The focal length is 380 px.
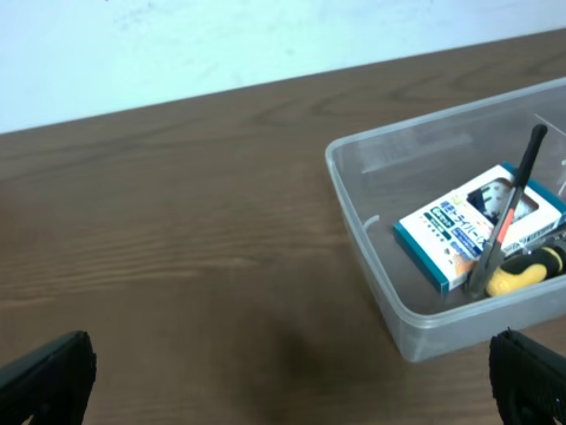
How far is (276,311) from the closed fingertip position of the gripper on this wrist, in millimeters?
262

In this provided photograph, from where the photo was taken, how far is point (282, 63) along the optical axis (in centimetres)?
60.0

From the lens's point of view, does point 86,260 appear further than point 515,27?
No

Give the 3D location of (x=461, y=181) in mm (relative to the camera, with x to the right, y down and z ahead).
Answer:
(198, -35, 413)

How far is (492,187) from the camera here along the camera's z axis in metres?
0.346

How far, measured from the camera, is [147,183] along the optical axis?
1.670 ft

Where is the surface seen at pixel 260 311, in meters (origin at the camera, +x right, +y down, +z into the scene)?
(-0.021, 0.091, 0.354)

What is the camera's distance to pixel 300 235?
40.5 centimetres

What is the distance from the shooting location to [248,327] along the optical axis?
0.345 metres

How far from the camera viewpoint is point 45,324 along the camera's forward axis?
1.274 ft

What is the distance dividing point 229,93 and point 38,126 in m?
0.332

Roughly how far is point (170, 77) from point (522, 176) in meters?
0.515

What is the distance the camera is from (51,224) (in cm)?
49.0

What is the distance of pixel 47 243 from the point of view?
0.467 m

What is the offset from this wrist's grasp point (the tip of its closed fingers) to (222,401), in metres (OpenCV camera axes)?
(-0.052, 0.116, 0.210)

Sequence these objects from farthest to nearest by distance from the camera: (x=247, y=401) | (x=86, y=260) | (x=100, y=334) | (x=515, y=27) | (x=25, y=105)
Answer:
(x=25, y=105) → (x=515, y=27) → (x=86, y=260) → (x=100, y=334) → (x=247, y=401)

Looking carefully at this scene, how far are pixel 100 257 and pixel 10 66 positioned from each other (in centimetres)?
37.1

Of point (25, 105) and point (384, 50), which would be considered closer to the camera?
point (384, 50)

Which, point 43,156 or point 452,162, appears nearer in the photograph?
point 452,162

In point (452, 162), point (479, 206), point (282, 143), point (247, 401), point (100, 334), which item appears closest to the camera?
point (247, 401)

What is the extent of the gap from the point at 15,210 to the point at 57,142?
0.145 m

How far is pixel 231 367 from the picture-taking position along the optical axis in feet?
1.061

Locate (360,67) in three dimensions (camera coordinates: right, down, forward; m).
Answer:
(0.125, -0.232, 0.609)

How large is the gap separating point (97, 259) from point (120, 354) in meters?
0.128

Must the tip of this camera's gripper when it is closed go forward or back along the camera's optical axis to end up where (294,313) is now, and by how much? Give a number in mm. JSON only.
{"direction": "forward", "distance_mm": 251}

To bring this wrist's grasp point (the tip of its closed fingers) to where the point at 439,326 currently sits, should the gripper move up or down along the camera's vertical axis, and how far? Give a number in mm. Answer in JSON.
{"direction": "down", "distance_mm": 35}

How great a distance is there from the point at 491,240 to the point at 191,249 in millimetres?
293
